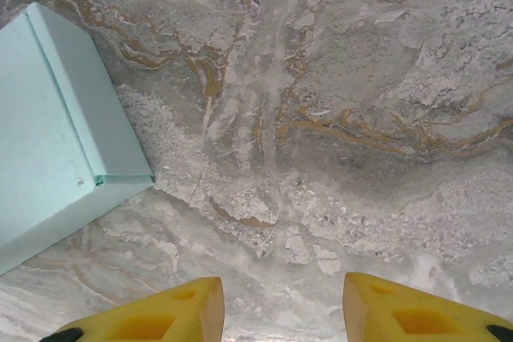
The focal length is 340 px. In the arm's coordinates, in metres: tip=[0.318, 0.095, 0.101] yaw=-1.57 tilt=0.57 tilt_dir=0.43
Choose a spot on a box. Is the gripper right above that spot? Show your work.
Box: pixel (72, 160)
Where the gripper would land: (325, 241)
Gap right in the picture ≈ -0.115 m
Gap up in the picture ≈ 0.043 m
Picture right, in the arm's axes = (cos(yaw), sin(yaw)) = (cos(-1.57), sin(-1.57)) = (0.001, -1.000)
Picture up, in the arm's axes = (-sin(yaw), cos(yaw)) = (1.000, 0.001)
Move = gap right × picture right + gap up × picture up = -0.115 × (0.001, -1.000) + 0.043 × (1.000, 0.001) = (0.043, 0.115) m
Goal = tip + move = (0.318, 0.095) + (0.043, 0.115) = (0.361, 0.210) m
Length of the move = √(0.043² + 0.115²) = 0.123 m
Lined up (within 0.02 m)? 0.123 ≥ 0.02, so no
